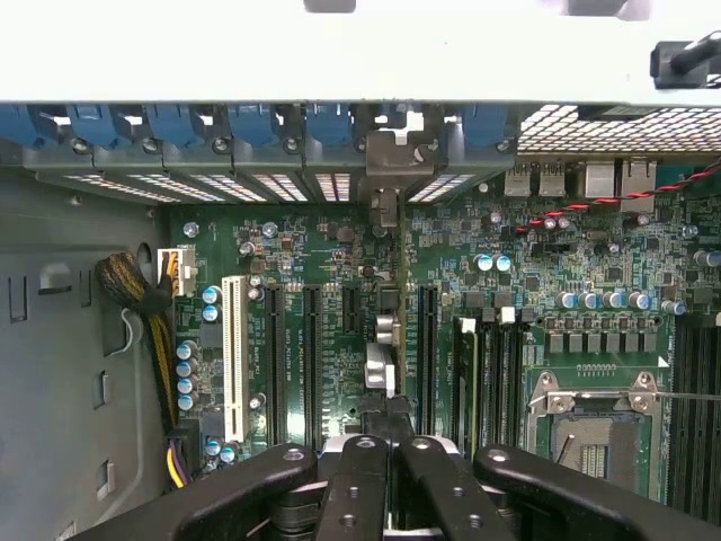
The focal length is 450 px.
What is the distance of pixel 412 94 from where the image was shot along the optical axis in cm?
8.7

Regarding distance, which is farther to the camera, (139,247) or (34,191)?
(139,247)

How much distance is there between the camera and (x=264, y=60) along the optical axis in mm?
85

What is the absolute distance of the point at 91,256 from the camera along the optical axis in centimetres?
17.5

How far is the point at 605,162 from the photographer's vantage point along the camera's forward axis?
209 mm

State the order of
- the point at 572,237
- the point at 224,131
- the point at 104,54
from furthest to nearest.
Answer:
1. the point at 572,237
2. the point at 224,131
3. the point at 104,54

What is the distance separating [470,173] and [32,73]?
0.112m

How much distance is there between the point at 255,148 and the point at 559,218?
0.552 ft

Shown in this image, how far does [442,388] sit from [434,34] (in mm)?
192

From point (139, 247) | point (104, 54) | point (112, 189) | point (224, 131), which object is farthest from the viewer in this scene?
point (139, 247)

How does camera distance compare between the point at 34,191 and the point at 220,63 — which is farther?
the point at 34,191

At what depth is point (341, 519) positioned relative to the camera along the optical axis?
0.249 feet

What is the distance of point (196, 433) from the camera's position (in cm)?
23.6

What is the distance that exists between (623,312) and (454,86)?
20.8 cm

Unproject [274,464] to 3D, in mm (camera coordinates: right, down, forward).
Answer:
(-19, 42, 98)

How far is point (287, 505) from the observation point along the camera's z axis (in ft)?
0.309

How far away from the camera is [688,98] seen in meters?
0.090

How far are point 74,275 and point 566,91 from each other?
0.169 metres

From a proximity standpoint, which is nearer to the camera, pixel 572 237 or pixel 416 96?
pixel 416 96

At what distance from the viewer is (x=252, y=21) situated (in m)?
0.085

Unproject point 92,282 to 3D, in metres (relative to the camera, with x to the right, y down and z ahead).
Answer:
(-0.107, 0.002, 0.176)

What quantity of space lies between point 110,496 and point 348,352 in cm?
12.6

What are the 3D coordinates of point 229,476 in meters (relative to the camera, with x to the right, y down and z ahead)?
(-0.027, 0.042, 0.093)
